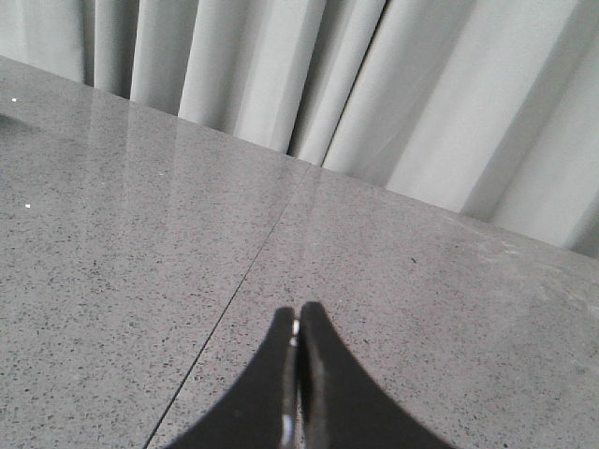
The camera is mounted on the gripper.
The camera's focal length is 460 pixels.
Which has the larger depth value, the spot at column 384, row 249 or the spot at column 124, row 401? spot at column 384, row 249
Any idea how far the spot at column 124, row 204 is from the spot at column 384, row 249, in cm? 29.9
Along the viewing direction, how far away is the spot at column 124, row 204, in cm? 48.6
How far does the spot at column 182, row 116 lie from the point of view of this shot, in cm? 75.3
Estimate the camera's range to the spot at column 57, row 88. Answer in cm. 70.7
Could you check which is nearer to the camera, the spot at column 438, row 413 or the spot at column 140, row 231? spot at column 438, row 413
